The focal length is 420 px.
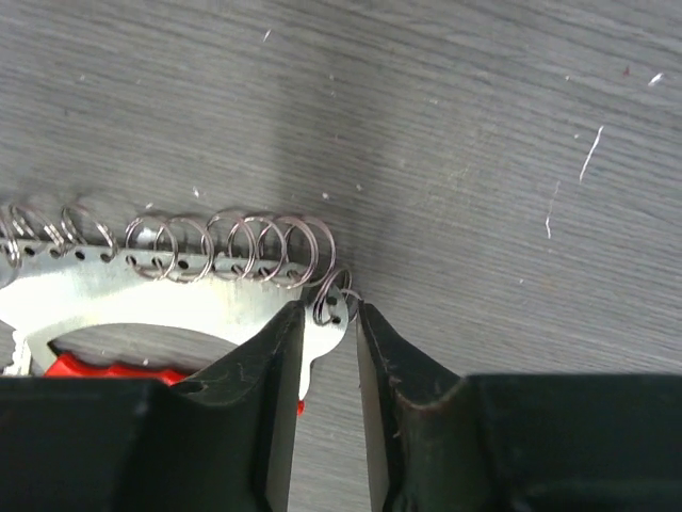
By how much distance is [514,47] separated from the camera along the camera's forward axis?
118mm

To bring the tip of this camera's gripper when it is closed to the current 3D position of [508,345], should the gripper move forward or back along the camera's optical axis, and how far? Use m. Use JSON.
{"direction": "forward", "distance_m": 0.019}

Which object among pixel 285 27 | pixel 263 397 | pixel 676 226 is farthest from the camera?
pixel 676 226

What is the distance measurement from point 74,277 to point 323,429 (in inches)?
4.98

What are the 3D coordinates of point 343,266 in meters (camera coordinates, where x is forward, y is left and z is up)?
(0.155, -0.003, -0.002)

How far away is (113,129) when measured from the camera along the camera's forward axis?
135mm

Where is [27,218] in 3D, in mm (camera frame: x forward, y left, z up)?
(152, 113, 16)

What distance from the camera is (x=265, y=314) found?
0.540 ft

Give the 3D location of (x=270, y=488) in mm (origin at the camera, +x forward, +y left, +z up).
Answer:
(75, 12, -41)

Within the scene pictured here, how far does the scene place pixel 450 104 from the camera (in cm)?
12.6

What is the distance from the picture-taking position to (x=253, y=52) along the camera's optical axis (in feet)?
0.40

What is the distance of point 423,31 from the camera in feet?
0.38

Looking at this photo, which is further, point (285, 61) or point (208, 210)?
point (208, 210)

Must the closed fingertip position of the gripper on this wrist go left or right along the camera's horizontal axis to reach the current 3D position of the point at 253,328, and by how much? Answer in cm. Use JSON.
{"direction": "left", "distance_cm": 3.1}

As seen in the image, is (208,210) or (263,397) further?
(208,210)

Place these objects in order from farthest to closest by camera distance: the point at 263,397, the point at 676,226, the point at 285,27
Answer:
the point at 676,226 → the point at 285,27 → the point at 263,397

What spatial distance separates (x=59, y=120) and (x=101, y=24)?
35 mm

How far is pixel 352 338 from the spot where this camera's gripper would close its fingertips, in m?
0.03

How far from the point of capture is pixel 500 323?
0.16 m

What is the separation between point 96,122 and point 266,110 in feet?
0.18

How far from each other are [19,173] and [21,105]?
24 mm

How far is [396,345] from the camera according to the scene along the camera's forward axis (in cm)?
10.0

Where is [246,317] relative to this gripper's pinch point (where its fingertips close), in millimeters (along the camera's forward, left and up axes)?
(17, 33, -5)

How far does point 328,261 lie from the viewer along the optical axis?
15.4 cm

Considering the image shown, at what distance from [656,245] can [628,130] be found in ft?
0.15

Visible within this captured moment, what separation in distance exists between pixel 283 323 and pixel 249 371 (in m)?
0.03

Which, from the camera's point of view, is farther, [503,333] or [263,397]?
[503,333]
